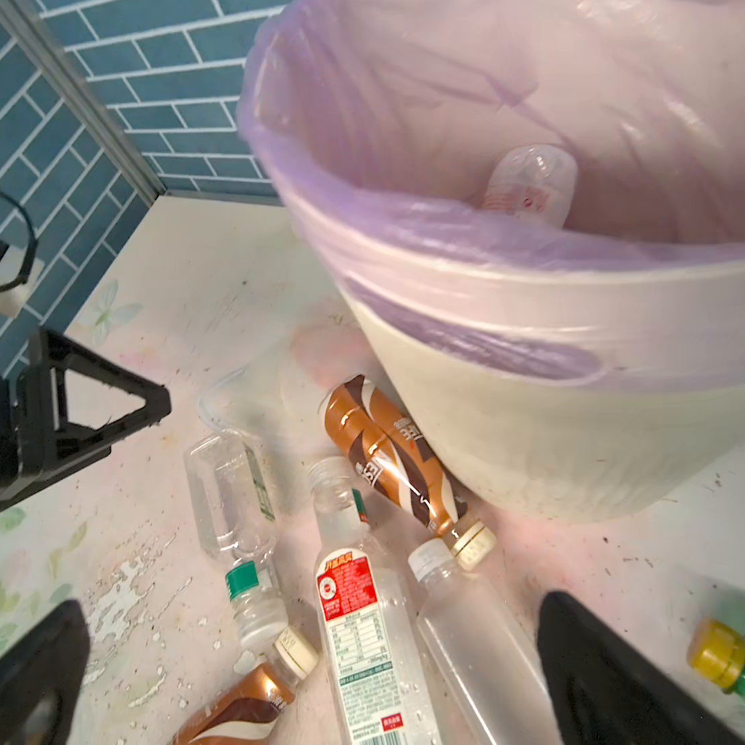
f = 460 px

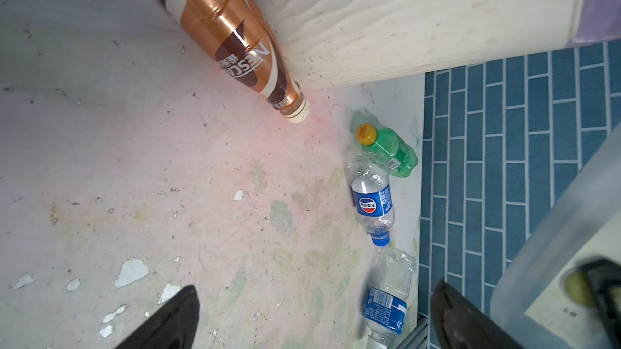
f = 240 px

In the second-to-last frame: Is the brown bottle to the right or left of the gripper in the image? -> left
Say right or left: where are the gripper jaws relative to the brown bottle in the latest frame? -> right
